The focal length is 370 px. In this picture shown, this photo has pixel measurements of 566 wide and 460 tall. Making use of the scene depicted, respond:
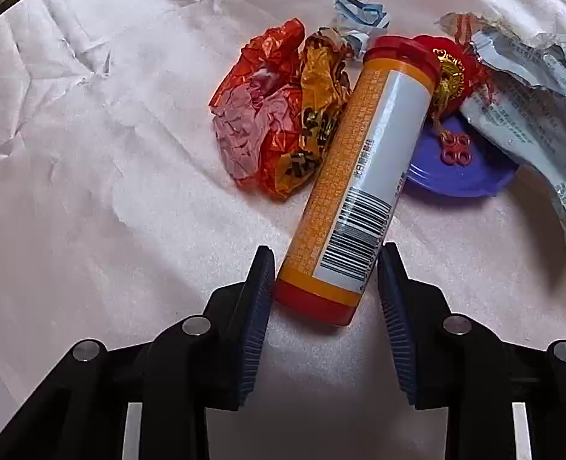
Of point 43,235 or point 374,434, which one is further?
point 43,235

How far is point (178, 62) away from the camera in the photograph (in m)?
0.170

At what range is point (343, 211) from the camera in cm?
10.9

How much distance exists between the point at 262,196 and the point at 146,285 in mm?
57

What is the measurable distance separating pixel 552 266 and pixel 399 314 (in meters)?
0.098

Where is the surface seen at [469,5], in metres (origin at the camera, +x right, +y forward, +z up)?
(0.118, 0.184, 0.140)

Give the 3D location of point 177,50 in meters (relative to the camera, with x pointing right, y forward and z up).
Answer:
(-0.058, 0.173, 0.091)

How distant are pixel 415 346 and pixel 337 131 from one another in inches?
2.88

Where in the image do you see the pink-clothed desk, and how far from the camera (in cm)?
(55, 166), 15.2 cm

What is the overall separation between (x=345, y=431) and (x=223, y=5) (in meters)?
0.218

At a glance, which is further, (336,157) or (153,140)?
(153,140)

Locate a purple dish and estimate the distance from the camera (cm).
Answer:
(455, 175), 14.4 cm

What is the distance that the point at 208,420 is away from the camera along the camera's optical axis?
11.9 centimetres

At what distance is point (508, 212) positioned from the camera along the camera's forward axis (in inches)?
5.58

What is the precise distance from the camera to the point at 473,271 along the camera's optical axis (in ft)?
0.441

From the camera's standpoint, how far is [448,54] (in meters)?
0.131

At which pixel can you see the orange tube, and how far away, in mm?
(362, 172), 109 mm

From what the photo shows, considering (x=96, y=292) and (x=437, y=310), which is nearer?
(x=437, y=310)

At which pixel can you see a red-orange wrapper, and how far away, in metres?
(279, 111), 0.122 metres

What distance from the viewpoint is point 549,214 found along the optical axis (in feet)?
0.461

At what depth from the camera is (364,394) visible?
0.399ft
